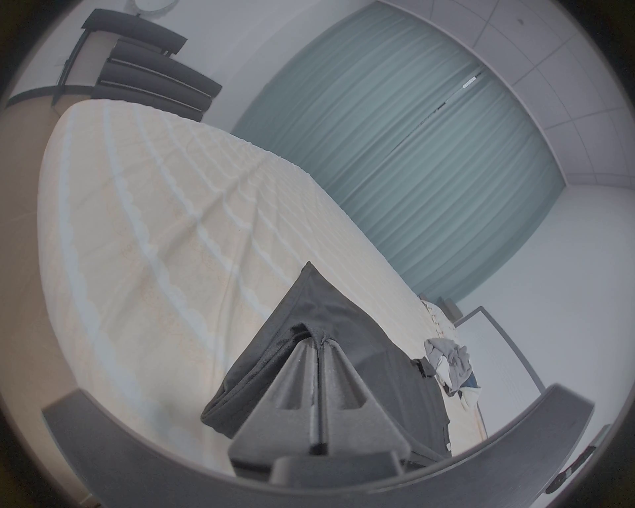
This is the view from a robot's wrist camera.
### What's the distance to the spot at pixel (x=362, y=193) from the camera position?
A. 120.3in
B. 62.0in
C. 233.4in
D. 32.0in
B. 62.0in

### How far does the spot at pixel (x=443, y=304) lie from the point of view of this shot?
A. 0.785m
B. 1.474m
B. 1.474m

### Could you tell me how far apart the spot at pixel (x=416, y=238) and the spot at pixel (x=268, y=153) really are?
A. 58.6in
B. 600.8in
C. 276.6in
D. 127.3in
A. 58.6in

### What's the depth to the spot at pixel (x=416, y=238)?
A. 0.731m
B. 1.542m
B. 1.542m

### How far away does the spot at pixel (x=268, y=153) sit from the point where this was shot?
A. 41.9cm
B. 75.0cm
B. 75.0cm

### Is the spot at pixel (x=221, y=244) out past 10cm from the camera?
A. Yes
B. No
A. Yes

